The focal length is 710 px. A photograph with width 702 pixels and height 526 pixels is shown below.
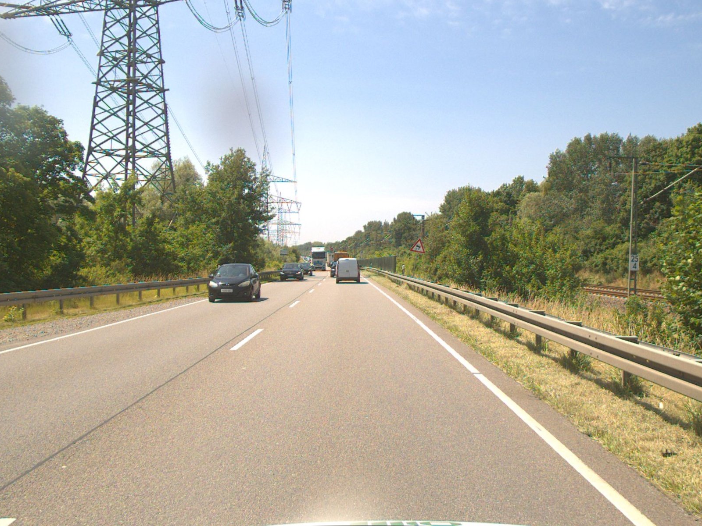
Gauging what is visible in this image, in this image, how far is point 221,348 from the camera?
12.3 m

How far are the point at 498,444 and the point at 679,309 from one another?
8378 millimetres

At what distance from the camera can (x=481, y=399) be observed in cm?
792

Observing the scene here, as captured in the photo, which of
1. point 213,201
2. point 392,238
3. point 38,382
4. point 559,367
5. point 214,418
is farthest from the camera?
point 213,201

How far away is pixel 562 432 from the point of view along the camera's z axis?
6336 millimetres

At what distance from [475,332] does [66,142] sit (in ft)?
84.4

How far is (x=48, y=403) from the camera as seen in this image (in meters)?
7.63

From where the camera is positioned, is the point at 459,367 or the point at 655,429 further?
the point at 459,367

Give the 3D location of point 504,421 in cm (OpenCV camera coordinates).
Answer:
(145, 143, 667)

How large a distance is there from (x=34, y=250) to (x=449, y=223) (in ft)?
79.8

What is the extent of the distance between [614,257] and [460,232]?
43.2 metres

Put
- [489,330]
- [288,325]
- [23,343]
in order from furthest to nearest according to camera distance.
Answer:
[288,325]
[489,330]
[23,343]

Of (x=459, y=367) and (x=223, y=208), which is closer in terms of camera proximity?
(x=459, y=367)

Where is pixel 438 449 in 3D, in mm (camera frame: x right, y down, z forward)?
(710, 1439, 5709)

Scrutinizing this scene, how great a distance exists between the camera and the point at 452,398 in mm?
7848

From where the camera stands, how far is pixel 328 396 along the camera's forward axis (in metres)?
7.95

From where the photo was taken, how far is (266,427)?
21.3 ft

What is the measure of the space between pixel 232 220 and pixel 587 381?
51.9 metres

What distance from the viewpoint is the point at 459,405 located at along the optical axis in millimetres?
7493

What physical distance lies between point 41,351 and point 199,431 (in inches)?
280

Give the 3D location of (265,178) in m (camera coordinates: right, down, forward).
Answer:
(-7.16, -6.76, 59.35)

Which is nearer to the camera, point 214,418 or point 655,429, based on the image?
point 655,429

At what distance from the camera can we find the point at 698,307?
12438 mm
